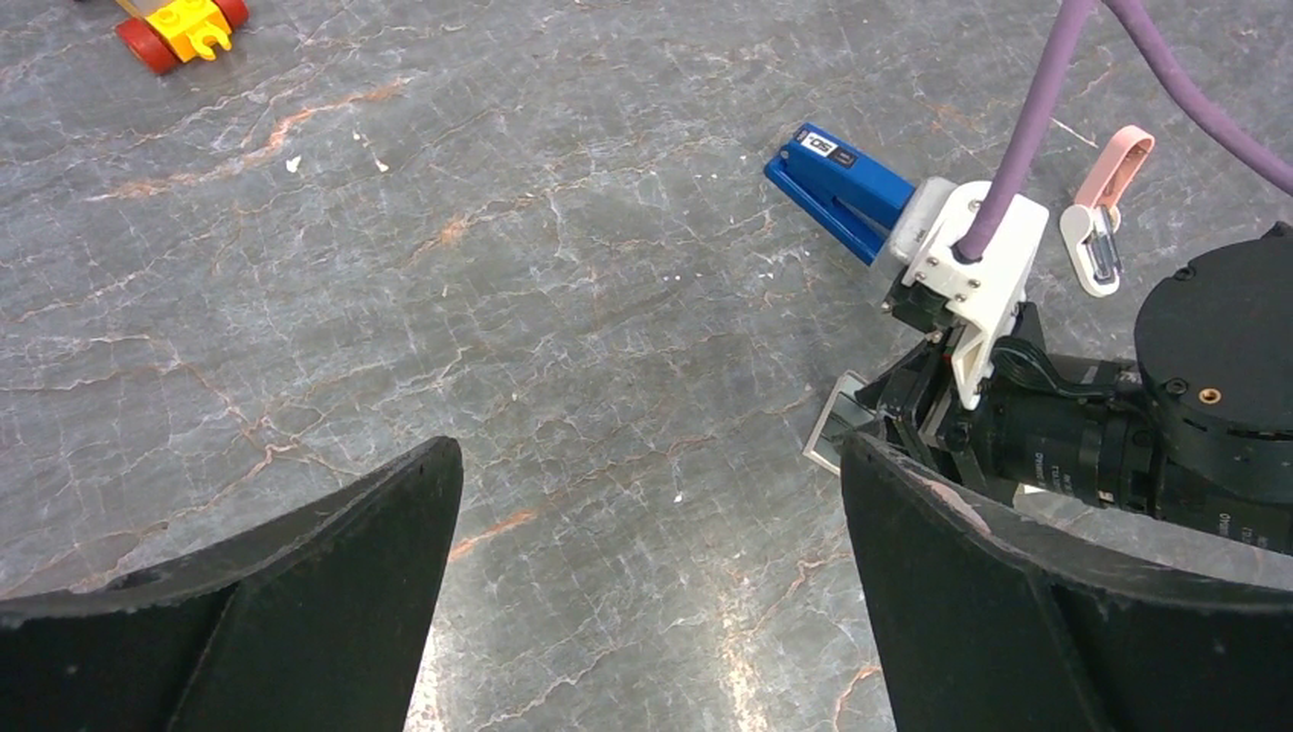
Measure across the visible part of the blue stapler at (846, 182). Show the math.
Physical span ≈ 5.0 cm
Opposite edges: (814, 219), (868, 157)
Span in pixels = sqrt((868 - 814)^2 + (219 - 157)^2) = 82 px
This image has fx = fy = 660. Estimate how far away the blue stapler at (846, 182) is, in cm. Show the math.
Depth = focal length * physical span / span in pixels = 660 * 5.0 / 82 = 40.2 cm
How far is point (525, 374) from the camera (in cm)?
36.8
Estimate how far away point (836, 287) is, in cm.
42.4
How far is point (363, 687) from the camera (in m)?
0.10
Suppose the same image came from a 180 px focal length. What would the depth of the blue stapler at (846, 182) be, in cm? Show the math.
Depth = focal length * physical span / span in pixels = 180 * 5.0 / 82 = 11.0 cm
